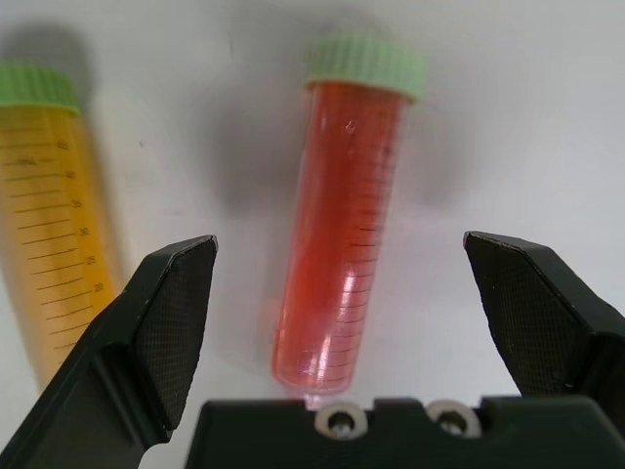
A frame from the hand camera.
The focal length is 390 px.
Q: What distance separates the point at (418, 311) from the camera?
[A] 13.2cm
[B] 8.9cm
A: A
Q: The red tube @ (342, 225) is how far from the camera?
[A] 2.5cm
[B] 6.7cm
[C] 4.1cm
[D] 11.0cm
A: D
Q: How far away from the viewer does the point at (404, 349) sit?
[A] 13.5cm
[B] 22.3cm
[C] 8.1cm
A: A
Q: Estimate depth: the point at (350, 352).
[A] 12.3cm
[B] 7.6cm
A: A
Q: Judging from the image, how far is the point at (350, 352) from the red tube @ (342, 225)?
[A] 2.3cm
[B] 7.7cm
[C] 14.0cm
[D] 4.2cm
A: D
Q: How far from the camera would you say the point at (131, 213) is?
[A] 59.5cm
[B] 6.2cm
[C] 13.1cm
[D] 27.9cm
A: C
Q: Work out how far the point at (67, 327) is from the point at (65, 238).
[A] 2.8cm
[B] 5.3cm
A: A
Q: Depth estimate for the point at (65, 238), please.
[A] 11.6cm
[B] 2.7cm
[C] 24.0cm
[D] 5.6cm
A: A
